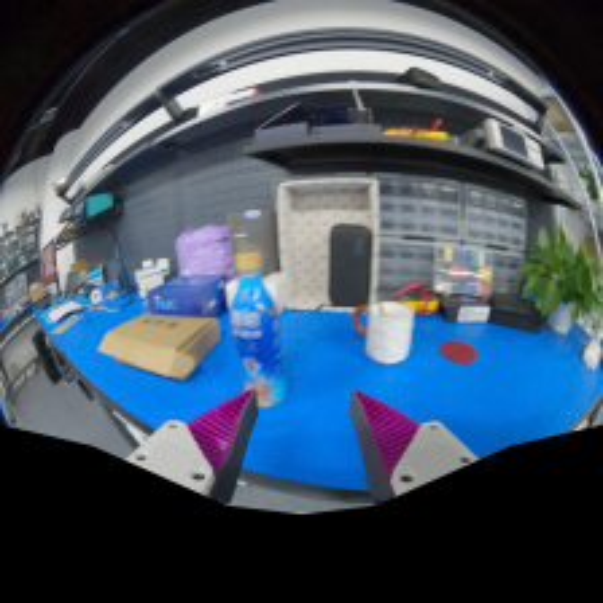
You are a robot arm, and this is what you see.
dark panel (x, y) ... (335, 257)
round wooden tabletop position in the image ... Can't see any round wooden tabletop.
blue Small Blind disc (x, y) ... No blue Small Blind disc in view.
cardboard box pixel ... (162, 345)
white cup (x, y) ... (391, 332)
small red disc pixel ... (458, 351)
